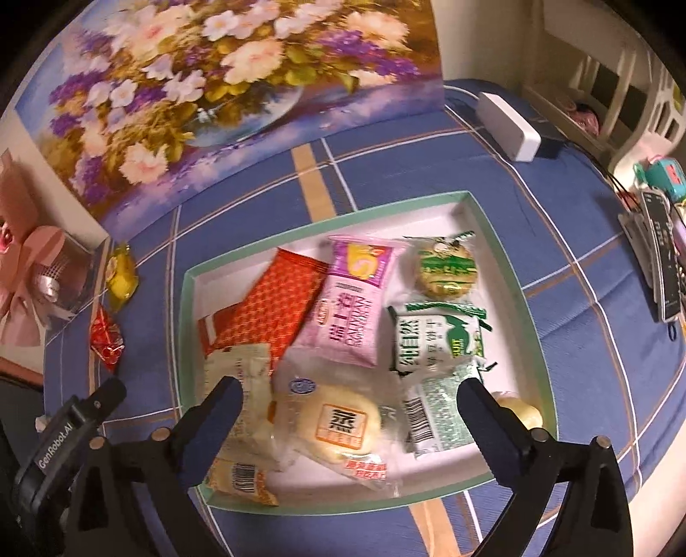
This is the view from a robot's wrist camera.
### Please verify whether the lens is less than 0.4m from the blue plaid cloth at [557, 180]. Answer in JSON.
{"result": true}

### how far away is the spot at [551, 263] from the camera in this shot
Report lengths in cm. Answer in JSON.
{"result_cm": 20.1}

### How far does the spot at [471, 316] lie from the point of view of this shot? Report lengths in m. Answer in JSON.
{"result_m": 0.175}

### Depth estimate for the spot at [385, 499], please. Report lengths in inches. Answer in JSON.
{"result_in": 5.9}

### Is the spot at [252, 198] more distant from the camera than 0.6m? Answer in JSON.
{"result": false}

